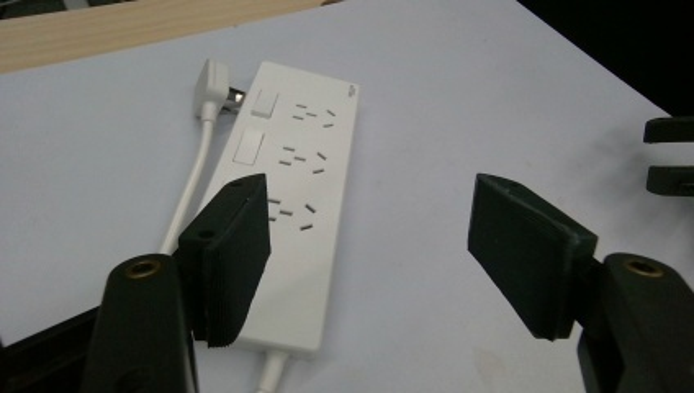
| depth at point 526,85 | 15.4in |
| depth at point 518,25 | 18.1in |
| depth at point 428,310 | 9.2in |
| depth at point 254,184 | 3.8in |
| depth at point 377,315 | 8.8in |
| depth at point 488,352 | 8.9in |
